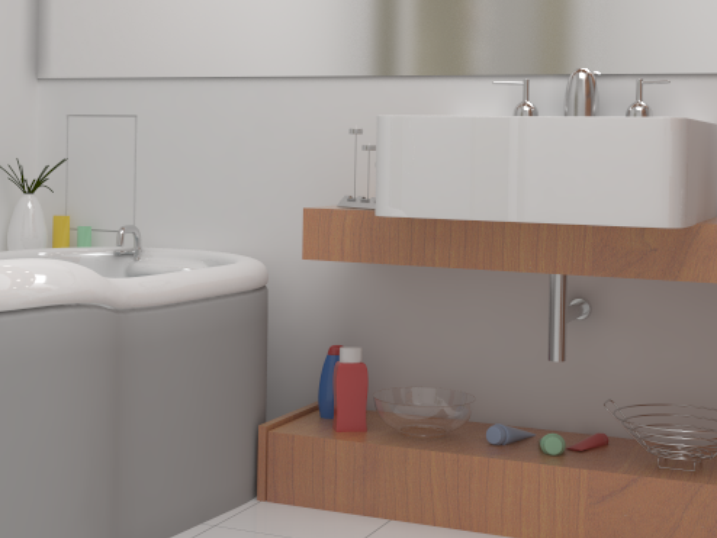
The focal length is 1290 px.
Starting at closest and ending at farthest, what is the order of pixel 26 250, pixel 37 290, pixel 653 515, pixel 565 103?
pixel 37 290, pixel 653 515, pixel 565 103, pixel 26 250

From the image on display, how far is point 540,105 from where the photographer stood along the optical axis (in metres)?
3.17

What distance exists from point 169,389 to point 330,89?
1.00 m

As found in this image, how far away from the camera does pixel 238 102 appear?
3488 mm

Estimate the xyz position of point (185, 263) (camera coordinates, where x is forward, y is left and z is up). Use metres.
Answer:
(3.45, 0.47, 0.02)

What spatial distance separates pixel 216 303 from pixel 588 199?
2.91ft

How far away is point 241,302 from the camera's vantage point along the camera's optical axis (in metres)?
3.04

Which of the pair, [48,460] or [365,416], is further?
[365,416]

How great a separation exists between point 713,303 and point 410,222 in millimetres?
743

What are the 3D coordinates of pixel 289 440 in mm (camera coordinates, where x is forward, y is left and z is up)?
(3104, 165, -405)

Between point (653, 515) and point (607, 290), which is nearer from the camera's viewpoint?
point (653, 515)

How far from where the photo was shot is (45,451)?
2.15 m

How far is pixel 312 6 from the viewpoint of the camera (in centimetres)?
337

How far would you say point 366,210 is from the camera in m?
2.98

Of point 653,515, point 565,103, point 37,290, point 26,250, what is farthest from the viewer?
point 26,250

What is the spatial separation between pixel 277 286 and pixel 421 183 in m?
0.87

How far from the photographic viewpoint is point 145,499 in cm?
274

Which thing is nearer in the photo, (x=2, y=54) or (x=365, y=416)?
(x=365, y=416)

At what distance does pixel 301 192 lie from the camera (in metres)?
3.44

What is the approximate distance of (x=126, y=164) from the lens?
3.64 m

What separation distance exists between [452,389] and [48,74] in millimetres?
1490

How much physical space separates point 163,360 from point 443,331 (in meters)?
0.84

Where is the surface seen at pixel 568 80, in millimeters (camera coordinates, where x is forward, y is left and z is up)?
(3052, -498, 449)
